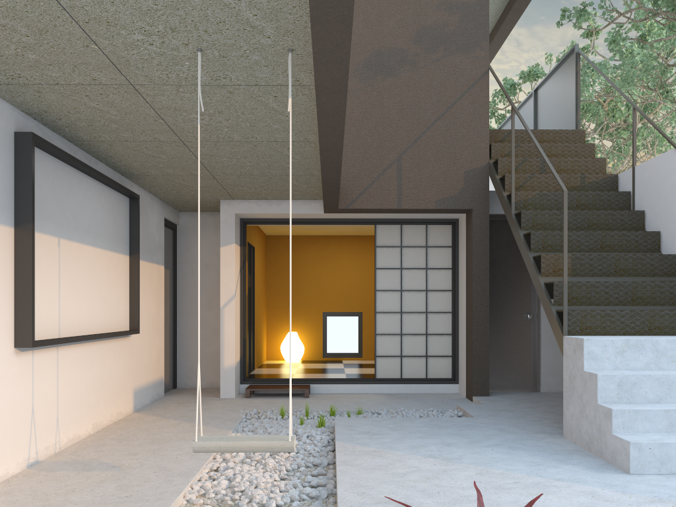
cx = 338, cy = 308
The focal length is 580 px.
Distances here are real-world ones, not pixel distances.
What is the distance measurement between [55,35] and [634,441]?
356 centimetres

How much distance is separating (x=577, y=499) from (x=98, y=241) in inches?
152

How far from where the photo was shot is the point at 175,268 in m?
7.19

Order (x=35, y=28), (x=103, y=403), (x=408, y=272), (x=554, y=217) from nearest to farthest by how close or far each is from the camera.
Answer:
(x=35, y=28) → (x=103, y=403) → (x=554, y=217) → (x=408, y=272)

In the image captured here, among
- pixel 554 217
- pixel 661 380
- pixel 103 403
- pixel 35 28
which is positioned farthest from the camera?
pixel 554 217

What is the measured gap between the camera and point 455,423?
15.4ft

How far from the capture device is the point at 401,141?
20.1 feet

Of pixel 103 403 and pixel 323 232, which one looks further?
pixel 323 232

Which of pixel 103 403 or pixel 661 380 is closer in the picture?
pixel 661 380

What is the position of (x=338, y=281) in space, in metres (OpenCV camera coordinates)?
(0.01, -0.45, 9.61)

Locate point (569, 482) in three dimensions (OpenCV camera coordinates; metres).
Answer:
(1.23, 0.93, 3.10)

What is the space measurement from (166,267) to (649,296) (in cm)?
501

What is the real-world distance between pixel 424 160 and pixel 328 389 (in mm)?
2794

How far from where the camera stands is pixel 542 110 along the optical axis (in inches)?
306

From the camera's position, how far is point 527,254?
4947 mm

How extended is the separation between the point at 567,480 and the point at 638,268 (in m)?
2.34

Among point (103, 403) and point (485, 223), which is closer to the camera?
point (103, 403)

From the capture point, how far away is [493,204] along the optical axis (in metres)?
6.46

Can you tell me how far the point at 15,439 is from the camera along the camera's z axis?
3471mm

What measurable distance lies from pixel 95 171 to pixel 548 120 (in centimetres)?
573

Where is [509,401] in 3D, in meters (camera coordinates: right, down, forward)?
(1.71, 0.93, 5.80)

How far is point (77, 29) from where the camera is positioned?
2498 mm

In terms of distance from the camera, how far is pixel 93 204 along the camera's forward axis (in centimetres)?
456
